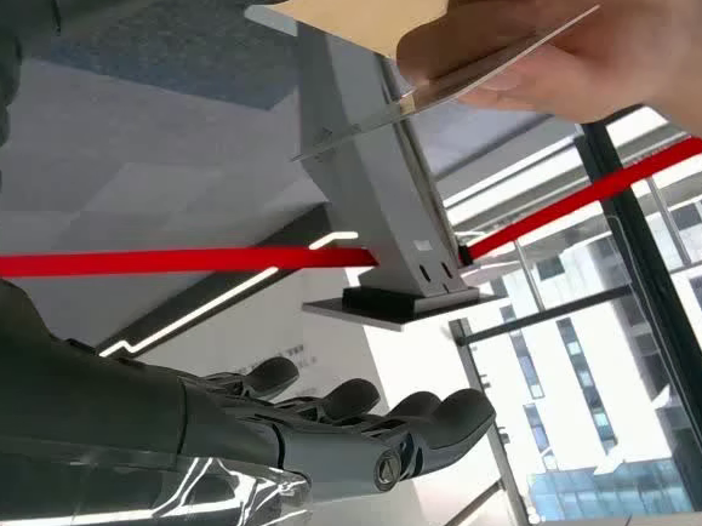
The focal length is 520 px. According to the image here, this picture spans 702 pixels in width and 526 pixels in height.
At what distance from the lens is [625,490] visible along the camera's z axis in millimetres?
3474

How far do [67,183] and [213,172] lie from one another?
0.627 m

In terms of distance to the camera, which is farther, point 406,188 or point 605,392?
point 605,392

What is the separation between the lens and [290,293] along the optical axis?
11.909ft

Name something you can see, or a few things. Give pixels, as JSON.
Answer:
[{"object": "card", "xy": [445, 80]}]

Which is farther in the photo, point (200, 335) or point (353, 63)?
point (200, 335)

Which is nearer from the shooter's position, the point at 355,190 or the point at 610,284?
the point at 355,190

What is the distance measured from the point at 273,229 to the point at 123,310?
185.8 centimetres

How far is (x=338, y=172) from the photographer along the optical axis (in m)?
1.344

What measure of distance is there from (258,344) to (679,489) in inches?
116.47

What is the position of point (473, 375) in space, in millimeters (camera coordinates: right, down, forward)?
(934, 858, 3968)

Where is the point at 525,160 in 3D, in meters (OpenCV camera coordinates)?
(1.096, -0.643, 3.293)

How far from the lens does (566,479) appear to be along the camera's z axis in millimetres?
3703

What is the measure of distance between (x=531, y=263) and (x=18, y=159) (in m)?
3.195

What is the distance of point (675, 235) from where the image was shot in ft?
11.088

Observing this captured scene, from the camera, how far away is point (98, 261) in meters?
0.850

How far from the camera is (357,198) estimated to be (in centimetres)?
131.0

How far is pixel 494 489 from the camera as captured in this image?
377.6 centimetres
